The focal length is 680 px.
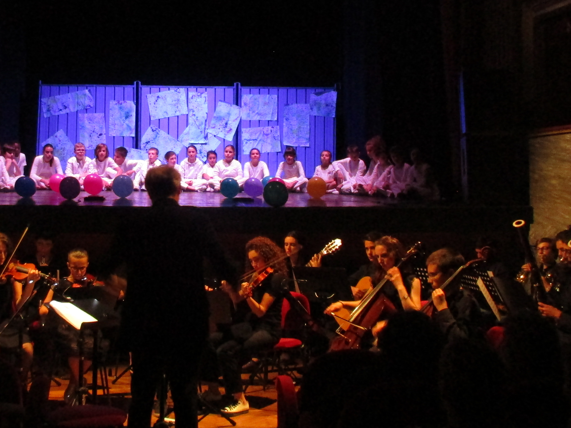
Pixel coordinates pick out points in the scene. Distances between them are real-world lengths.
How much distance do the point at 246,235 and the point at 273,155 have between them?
18.9 feet

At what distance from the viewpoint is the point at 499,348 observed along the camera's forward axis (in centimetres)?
314

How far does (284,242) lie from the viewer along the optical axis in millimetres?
6943

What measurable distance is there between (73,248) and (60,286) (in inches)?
93.0

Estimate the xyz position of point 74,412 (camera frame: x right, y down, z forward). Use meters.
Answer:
(-0.97, 0.91, 3.12)

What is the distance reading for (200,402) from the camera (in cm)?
523

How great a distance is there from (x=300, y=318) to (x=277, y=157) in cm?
803

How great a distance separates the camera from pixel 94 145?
1261 cm

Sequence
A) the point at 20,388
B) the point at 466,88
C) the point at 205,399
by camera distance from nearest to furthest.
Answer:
the point at 20,388
the point at 205,399
the point at 466,88

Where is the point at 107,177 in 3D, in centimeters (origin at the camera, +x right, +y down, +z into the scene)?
(-307, -62, 1148)

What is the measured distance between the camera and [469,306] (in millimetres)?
5055

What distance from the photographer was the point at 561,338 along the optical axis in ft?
15.8

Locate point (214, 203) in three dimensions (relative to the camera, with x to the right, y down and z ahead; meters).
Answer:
(-0.90, -0.13, 8.54)

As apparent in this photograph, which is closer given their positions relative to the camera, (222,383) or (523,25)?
(222,383)

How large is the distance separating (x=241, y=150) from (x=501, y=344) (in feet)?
34.8

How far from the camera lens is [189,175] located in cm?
1212

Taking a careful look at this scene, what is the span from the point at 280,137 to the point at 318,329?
8.35 m

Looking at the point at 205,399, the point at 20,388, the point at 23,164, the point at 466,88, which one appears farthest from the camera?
the point at 23,164

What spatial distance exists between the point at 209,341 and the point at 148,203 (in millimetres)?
4229

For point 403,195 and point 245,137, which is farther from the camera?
point 245,137

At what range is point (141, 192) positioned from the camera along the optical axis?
38.1 feet

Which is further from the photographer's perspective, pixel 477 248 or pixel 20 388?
pixel 477 248

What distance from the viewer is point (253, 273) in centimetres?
556
